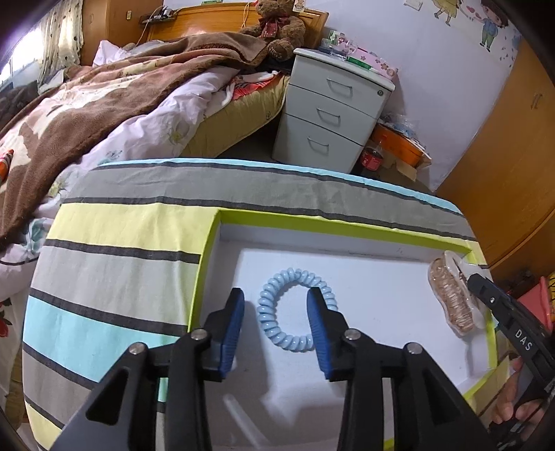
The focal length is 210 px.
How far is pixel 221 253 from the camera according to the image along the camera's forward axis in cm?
14.3

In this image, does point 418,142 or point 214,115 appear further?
point 418,142

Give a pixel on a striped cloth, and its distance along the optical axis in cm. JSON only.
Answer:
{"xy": [121, 264], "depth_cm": 12.6}

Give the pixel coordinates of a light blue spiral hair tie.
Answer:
[295,309]

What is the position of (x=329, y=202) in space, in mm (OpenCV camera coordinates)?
(52, -35, 198)

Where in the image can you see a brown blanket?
(104, 97)

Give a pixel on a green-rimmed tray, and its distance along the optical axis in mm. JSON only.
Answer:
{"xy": [312, 222], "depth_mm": 141}

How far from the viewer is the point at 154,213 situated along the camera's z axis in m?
0.155

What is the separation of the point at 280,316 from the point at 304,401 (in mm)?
59

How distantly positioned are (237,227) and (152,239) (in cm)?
6.7

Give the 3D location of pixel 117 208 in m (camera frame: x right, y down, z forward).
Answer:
(-0.139, -0.027, 0.150)

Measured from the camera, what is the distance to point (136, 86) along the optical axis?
445 millimetres

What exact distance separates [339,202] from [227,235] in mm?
117

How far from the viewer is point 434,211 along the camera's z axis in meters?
0.242

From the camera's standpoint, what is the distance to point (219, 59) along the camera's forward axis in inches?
18.09

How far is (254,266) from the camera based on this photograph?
0.145 metres

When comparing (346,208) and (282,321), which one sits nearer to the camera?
(282,321)

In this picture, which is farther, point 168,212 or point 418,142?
point 418,142

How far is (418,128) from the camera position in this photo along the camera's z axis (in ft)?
2.977

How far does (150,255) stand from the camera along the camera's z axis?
135 millimetres

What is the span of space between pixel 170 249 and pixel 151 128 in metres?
0.323
